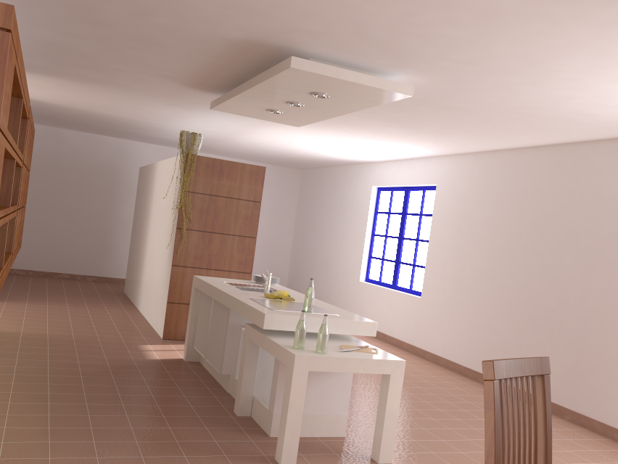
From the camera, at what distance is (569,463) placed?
4404 millimetres

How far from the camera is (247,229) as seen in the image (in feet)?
23.5

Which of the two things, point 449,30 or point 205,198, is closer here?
point 449,30

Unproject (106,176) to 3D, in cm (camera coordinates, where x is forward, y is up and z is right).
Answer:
(1107, 96, -346)

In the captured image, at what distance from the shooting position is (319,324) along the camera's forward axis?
4229 millimetres

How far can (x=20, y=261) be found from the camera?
1062 centimetres

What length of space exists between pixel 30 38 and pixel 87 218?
6.49 meters

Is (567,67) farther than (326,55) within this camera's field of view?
No

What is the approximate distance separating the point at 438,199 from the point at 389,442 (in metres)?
4.53

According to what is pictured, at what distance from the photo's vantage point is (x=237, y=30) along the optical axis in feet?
12.9

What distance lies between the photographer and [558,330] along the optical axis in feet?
19.3

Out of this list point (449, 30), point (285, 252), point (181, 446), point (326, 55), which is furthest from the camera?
point (285, 252)

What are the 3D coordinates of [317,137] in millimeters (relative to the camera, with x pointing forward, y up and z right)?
(7889, 1150, 102)

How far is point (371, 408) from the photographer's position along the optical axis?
517cm

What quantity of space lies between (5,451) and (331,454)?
1855 mm

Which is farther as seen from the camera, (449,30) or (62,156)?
(62,156)

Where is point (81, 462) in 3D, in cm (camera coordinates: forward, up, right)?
(335, -120, -119)

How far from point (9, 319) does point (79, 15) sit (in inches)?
158

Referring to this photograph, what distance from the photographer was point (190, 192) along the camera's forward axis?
6846mm

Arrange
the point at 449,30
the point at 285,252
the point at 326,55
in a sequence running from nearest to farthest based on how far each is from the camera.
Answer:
1. the point at 449,30
2. the point at 326,55
3. the point at 285,252

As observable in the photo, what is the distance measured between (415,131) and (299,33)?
2.95m

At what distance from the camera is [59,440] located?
11.8 feet

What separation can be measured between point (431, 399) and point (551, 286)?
5.15ft
